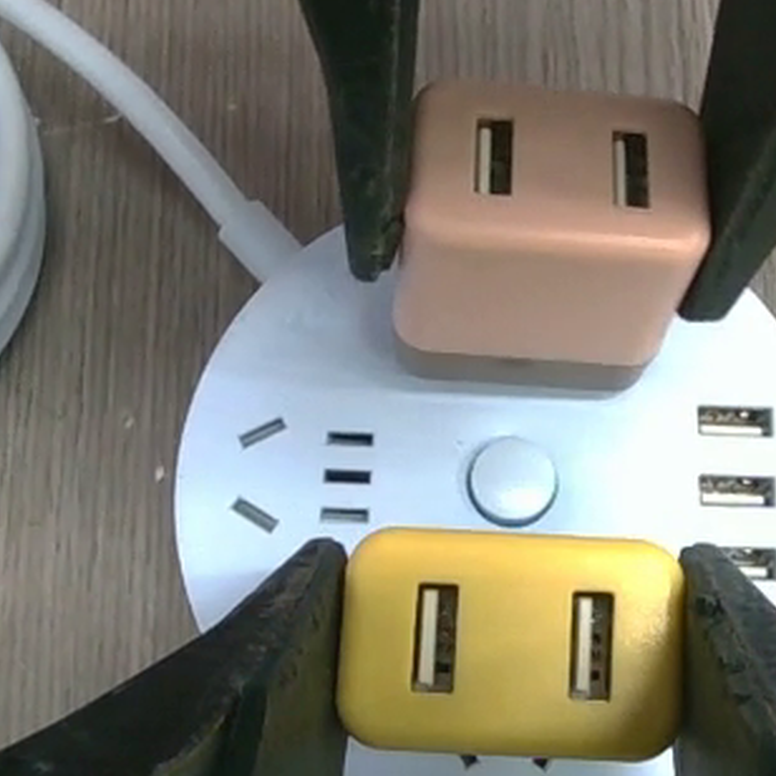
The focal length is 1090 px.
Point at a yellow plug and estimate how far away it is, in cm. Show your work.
Location: (510, 658)
Edges: (505, 753), (517, 534)
Apparent size = √((517 - 505)² + (753 - 534)²) = 219 px
True size ≈ 2.5 cm
Depth = focal length × true size / apparent size = 1090 × 2.5 / 219 = 12.4 cm
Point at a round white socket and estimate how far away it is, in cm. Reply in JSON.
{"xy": [338, 447], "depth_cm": 17.3}
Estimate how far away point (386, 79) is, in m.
0.117
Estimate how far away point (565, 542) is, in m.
0.127
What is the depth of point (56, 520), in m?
0.199
